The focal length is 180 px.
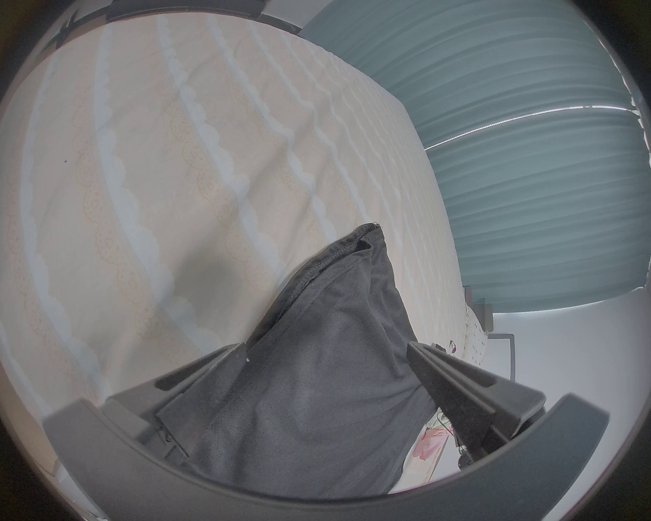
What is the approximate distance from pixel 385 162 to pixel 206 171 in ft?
1.152

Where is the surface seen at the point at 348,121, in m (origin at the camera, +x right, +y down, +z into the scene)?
(0.043, -0.255, 0.270)

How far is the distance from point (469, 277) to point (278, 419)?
1.963 metres

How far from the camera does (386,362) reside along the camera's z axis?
223 millimetres

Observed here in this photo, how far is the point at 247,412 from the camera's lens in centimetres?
10.2

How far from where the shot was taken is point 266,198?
0.470 feet

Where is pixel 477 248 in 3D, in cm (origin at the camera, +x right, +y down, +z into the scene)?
(134.1, -10.7, 124.1)

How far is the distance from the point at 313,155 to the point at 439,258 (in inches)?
23.69

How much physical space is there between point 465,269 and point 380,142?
165.6cm

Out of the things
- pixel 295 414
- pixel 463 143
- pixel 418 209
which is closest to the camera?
pixel 295 414

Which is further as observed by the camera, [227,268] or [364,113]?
[364,113]

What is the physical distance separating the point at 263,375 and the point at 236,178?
15.8 centimetres

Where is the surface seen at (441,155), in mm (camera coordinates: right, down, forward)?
(882, -796, 1051)

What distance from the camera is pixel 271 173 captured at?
0.149m

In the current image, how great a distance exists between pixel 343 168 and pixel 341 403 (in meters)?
0.299

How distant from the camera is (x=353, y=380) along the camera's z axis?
183 mm

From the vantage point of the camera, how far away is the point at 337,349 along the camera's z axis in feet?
0.561

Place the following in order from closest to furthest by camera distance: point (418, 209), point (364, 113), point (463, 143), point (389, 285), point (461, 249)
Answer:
point (389, 285) → point (364, 113) → point (418, 209) → point (463, 143) → point (461, 249)

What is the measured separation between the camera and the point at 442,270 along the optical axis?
601 mm

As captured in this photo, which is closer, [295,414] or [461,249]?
[295,414]

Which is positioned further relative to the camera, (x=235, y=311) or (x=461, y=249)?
(x=461, y=249)

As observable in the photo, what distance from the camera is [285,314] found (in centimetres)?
13.8

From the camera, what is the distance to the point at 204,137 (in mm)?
107
